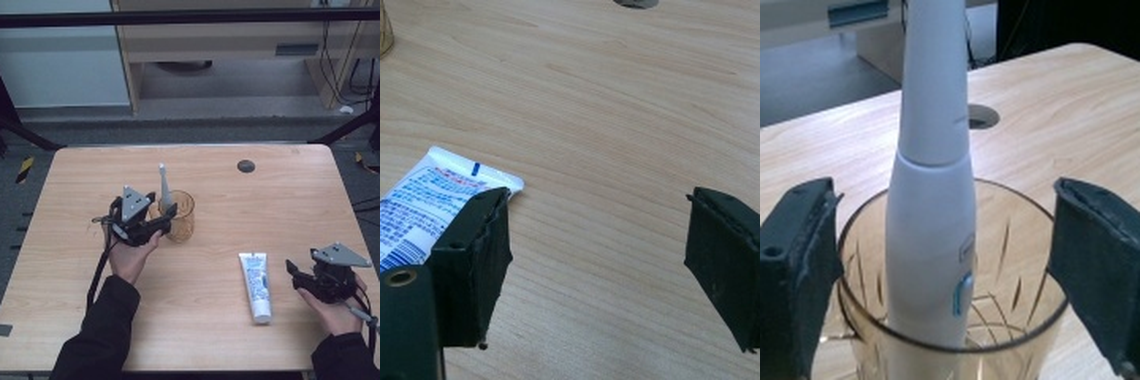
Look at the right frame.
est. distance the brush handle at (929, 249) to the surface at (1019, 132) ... 30.5 centimetres.
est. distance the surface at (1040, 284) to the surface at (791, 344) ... 10.9 centimetres.
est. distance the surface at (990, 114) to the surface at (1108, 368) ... 25.7 centimetres.
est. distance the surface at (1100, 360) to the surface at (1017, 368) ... 12.0 centimetres.
